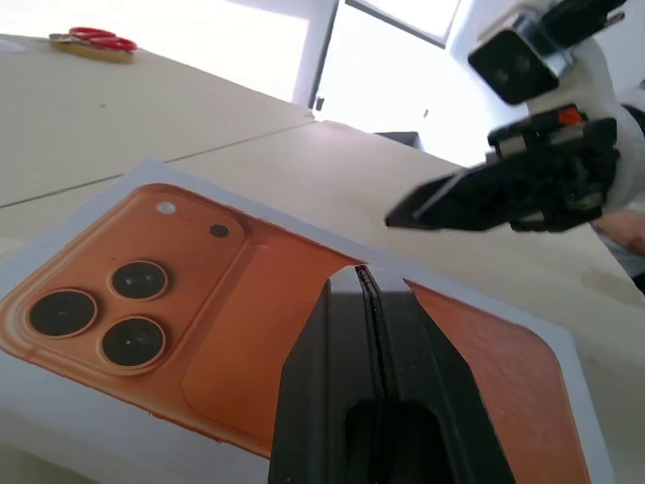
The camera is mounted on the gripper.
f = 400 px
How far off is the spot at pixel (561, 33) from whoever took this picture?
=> It's 19 centimeters away.
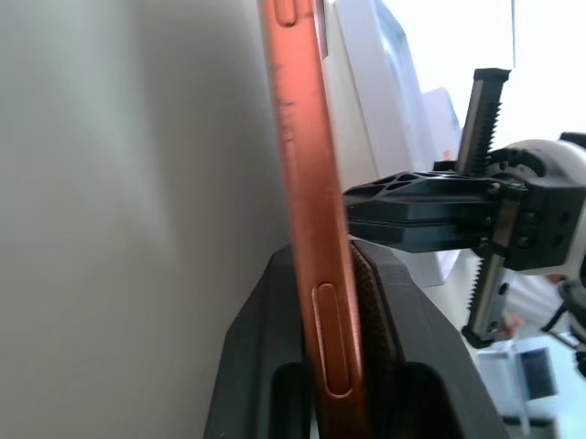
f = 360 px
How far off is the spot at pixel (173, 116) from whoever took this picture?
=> It's 9 centimeters away.
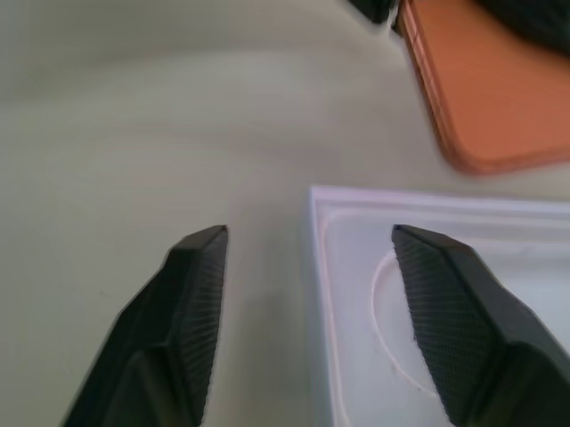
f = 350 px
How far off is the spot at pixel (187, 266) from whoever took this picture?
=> It's 7 centimeters away.
